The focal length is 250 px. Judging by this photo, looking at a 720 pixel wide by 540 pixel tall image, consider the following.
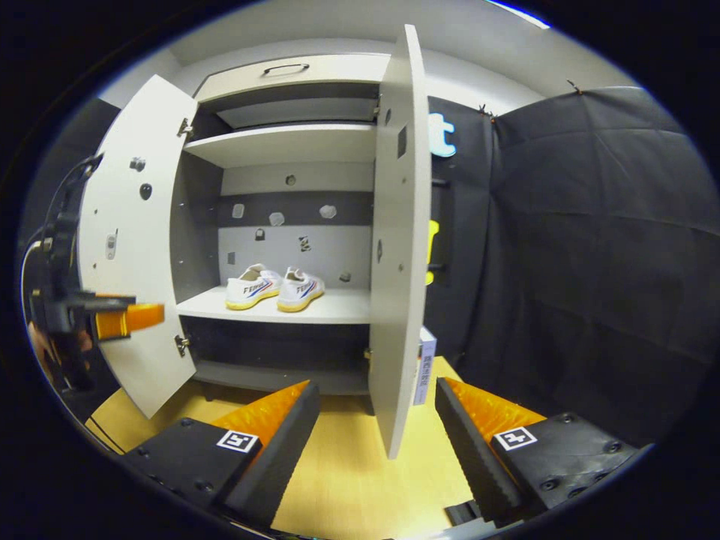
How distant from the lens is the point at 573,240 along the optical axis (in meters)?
0.564

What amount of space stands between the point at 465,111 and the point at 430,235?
82.6 centimetres

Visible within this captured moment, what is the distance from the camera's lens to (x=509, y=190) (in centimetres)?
85.8

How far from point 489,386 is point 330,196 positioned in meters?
1.110

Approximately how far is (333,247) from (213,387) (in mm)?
634

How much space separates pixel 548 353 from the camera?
615 millimetres

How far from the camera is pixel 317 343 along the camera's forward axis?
703 mm

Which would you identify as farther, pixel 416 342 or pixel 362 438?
pixel 362 438

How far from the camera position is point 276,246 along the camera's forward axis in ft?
2.274

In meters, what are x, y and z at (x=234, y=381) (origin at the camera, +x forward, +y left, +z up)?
(0.463, 0.311, -0.301)

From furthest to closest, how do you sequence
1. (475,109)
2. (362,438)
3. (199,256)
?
(475,109) → (199,256) → (362,438)

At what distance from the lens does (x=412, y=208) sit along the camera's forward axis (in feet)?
0.646

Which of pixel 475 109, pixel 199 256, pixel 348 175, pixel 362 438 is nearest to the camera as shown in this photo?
pixel 362 438

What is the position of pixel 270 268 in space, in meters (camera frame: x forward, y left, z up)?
(0.703, 0.277, 0.005)

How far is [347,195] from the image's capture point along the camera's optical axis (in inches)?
27.06

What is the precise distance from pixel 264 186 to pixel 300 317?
48.8 cm

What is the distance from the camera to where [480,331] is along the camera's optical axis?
0.991 meters

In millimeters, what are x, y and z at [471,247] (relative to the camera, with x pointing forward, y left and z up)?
(991, -500, 120)

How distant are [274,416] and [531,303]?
0.953 metres

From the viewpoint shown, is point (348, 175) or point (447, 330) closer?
point (348, 175)

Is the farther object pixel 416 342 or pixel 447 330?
pixel 447 330

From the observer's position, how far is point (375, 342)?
0.396 meters

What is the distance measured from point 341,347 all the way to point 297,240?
1.272 feet
